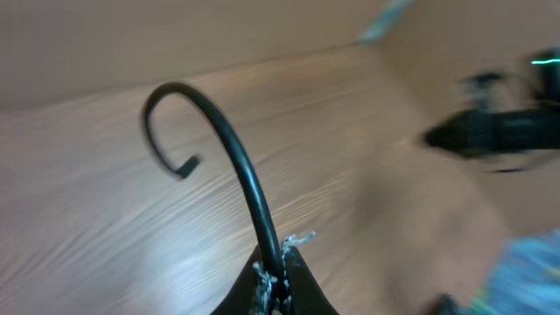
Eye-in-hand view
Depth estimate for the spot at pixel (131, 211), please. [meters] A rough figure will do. 0.50
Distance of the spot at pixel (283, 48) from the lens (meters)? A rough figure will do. 0.80
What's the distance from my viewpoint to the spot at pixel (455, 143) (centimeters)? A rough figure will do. 43
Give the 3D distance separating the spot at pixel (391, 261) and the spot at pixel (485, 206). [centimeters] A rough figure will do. 47
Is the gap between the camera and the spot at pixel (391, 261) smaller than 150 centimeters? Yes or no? yes
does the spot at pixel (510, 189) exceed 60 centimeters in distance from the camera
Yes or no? yes
